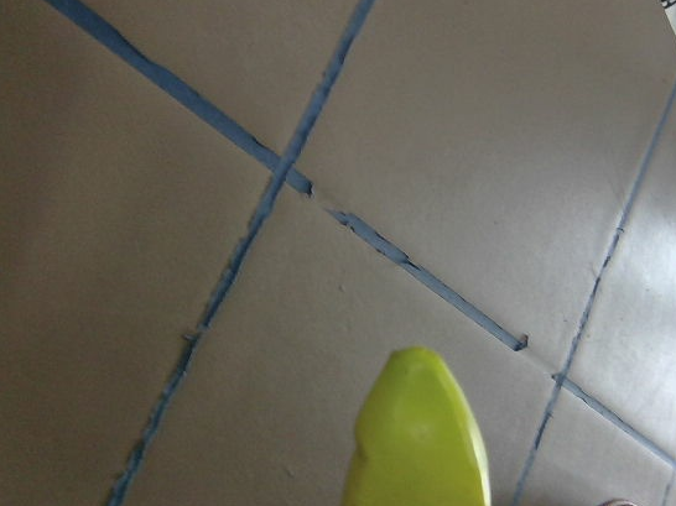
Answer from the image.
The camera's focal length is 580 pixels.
The range from the camera to the spot at (612,111) is 57.2 centimeters.
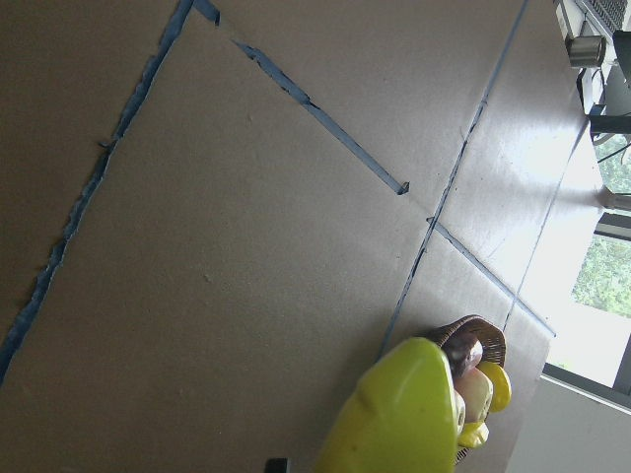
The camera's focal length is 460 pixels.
The range from the camera to the spot at (229,427) is 40.5 centimeters.
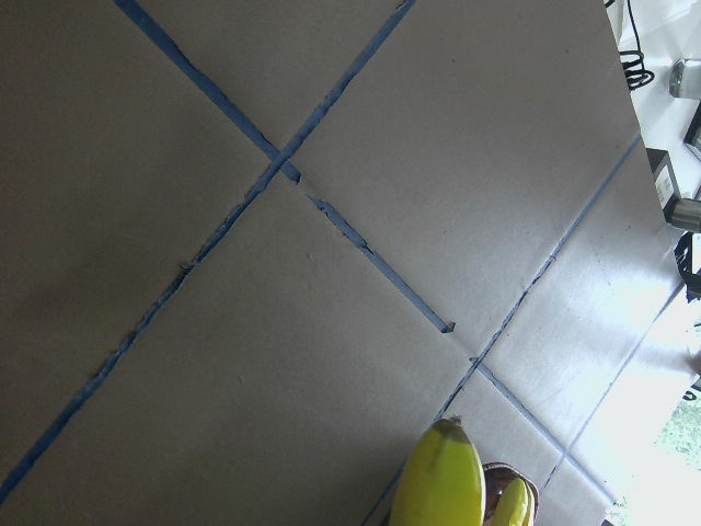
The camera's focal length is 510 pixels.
The range from the camera to the spot at (392,129) is 46.1 centimeters.
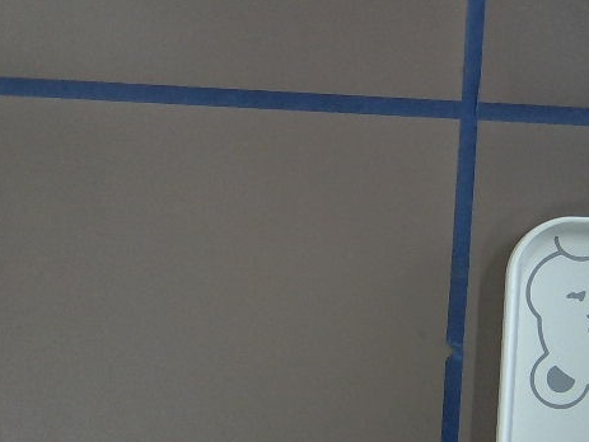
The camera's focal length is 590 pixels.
The range from the camera to the spot at (19,163) is 33.9 centimeters.
